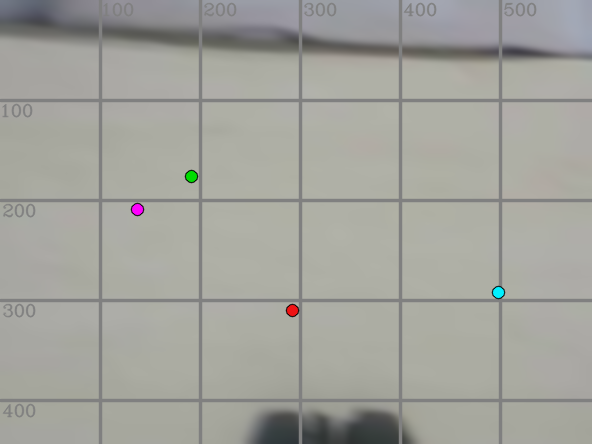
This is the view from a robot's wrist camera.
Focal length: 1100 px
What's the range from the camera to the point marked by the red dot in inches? 17 inches
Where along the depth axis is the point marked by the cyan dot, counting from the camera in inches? 18 inches
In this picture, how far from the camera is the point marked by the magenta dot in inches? 19 inches
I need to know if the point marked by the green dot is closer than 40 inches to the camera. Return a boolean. true
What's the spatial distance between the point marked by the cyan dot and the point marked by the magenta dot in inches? 6 inches
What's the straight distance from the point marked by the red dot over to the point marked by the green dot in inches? 4 inches
